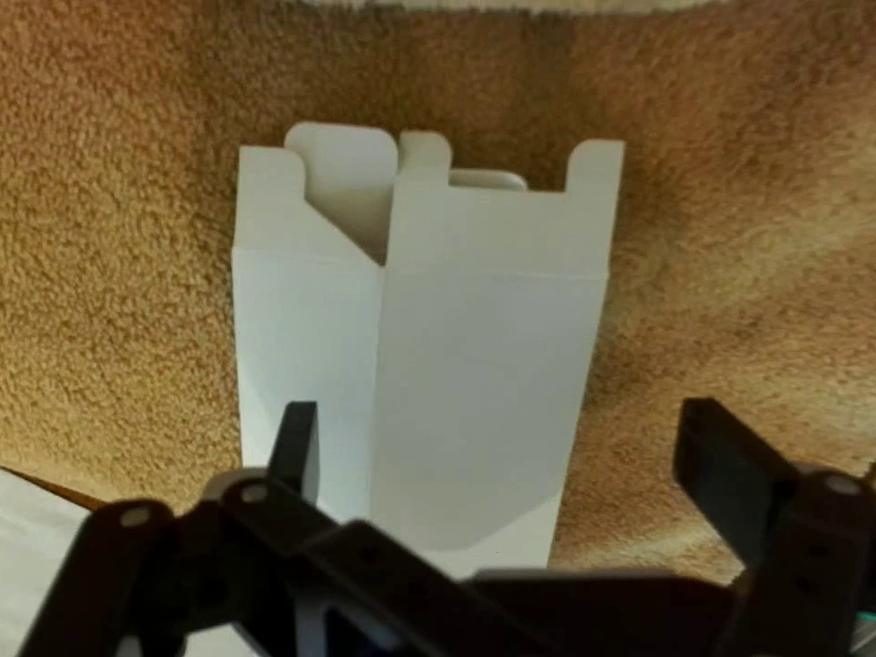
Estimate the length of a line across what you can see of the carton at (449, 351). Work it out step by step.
Actual span: about 9.1 cm
Opposite edges: (235, 336), (590, 362)
Span in the image = sqrt((590 - 235)^2 + (362 - 336)^2) = 356 px
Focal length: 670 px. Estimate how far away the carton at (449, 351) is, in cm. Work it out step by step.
Distance = focal length * actual span / span in the image = 670 * 9.1 / 356 = 17.1 cm
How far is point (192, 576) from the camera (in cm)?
11.1
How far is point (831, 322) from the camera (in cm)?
18.8
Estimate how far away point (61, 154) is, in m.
0.164
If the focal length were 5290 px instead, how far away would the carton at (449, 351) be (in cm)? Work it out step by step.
Distance = focal length * actual span / span in the image = 5290 * 9.1 / 356 = 135.2 cm
